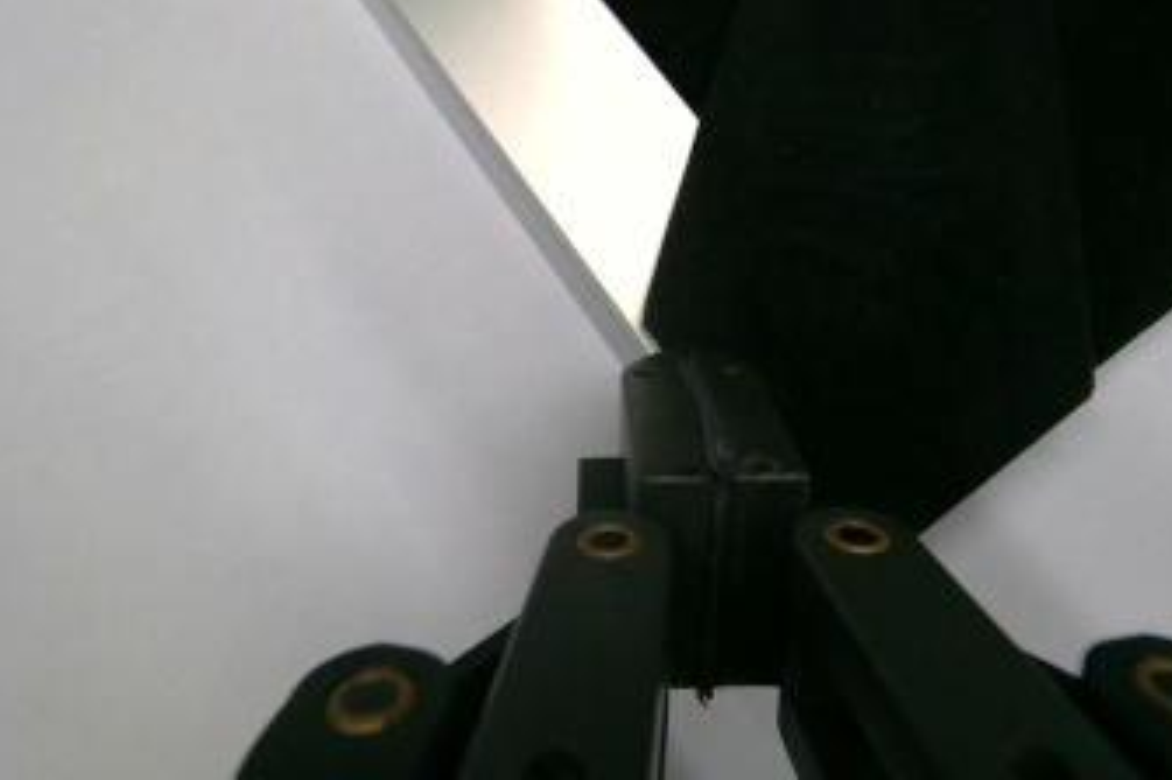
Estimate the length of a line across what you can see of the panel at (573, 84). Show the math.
Real size: about 3.3 cm
Edges: (476, 154), (630, 44)
Apparent size = sqrt((630 - 476)^2 + (154 - 44)^2) = 189 px
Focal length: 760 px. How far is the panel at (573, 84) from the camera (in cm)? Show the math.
Distance from the camera = focal length * real size / apparent size = 760 * 3.3 / 189 = 13.3 cm
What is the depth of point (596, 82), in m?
0.129
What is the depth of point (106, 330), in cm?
11.3
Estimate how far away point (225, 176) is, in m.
0.121
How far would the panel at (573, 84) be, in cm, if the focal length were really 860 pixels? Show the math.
Distance from the camera = focal length * real size / apparent size = 860 * 3.3 / 189 = 15.0 cm
